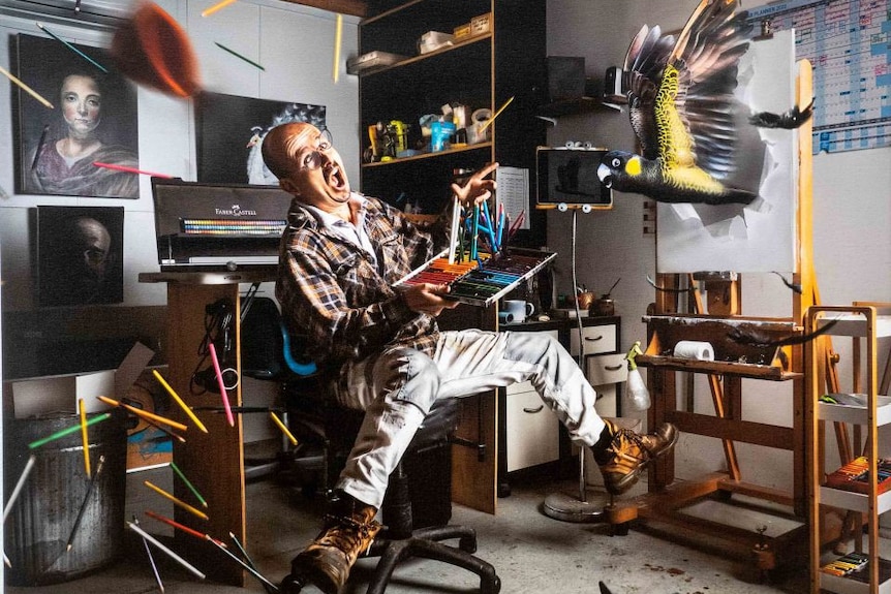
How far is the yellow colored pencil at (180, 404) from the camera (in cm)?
197.5
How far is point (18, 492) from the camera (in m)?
1.93
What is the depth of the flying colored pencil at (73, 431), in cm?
195.0
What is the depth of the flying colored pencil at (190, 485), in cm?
202.8
